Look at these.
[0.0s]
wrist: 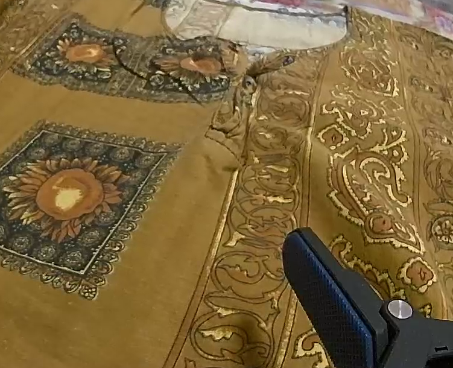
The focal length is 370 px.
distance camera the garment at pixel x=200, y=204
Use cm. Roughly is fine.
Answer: 19 centimetres
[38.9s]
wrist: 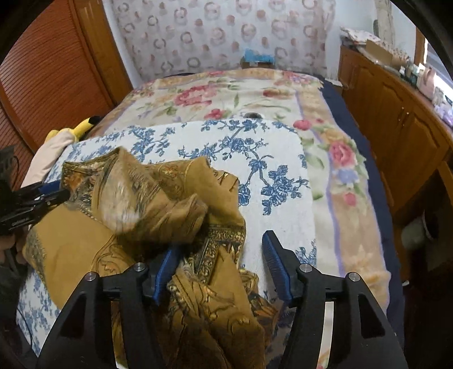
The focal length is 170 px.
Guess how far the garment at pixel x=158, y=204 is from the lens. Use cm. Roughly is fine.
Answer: 9 centimetres
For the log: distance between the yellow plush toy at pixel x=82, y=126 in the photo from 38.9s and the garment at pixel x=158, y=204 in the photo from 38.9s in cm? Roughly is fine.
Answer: 92 centimetres
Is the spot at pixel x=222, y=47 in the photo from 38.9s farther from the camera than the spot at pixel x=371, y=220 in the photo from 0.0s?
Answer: yes
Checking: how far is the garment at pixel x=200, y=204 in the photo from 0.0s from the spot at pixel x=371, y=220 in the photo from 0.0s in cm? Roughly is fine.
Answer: 9 centimetres
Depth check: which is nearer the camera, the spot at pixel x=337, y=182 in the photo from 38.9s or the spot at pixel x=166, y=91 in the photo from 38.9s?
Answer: the spot at pixel x=337, y=182 in the photo from 38.9s
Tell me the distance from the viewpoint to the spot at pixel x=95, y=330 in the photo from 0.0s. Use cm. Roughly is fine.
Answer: 14 centimetres
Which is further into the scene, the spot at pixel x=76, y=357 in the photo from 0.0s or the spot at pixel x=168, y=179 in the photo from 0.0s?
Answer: the spot at pixel x=168, y=179 in the photo from 0.0s
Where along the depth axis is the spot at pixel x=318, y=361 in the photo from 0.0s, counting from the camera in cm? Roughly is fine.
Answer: 13 centimetres
